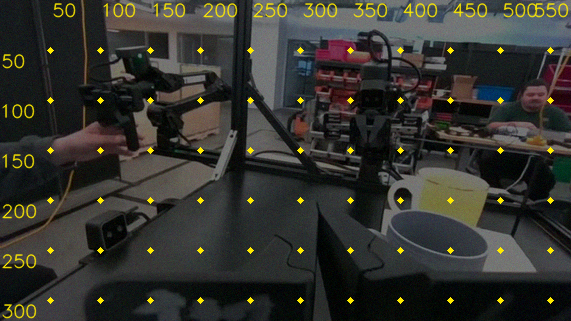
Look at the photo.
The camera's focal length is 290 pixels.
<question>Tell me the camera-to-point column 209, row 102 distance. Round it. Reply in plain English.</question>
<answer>I'd say 3 ft.</answer>
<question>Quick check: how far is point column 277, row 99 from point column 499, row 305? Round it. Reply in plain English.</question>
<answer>Straight line: 17 ft.</answer>
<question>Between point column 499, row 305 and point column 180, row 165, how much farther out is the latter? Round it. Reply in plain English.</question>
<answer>Estimated 11 ft.</answer>
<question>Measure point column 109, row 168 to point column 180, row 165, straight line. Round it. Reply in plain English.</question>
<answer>About 3 ft.</answer>
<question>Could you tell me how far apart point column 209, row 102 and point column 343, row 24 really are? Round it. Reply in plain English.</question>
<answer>It's about 15 ft.</answer>
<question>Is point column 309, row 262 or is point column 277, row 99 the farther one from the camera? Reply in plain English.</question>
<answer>Point column 277, row 99, it's more distant.</answer>
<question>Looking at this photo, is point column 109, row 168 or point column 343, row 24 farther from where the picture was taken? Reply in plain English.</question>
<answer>The more distant is point column 343, row 24.</answer>
